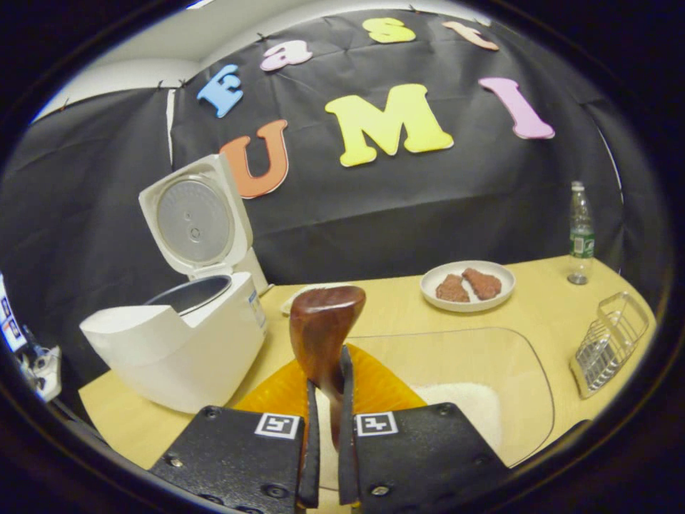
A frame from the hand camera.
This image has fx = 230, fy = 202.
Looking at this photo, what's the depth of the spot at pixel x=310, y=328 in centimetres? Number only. 8.6
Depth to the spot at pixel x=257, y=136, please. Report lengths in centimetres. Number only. 67.7
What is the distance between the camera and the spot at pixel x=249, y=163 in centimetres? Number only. 70.5
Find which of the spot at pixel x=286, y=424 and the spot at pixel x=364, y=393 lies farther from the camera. spot at pixel x=364, y=393
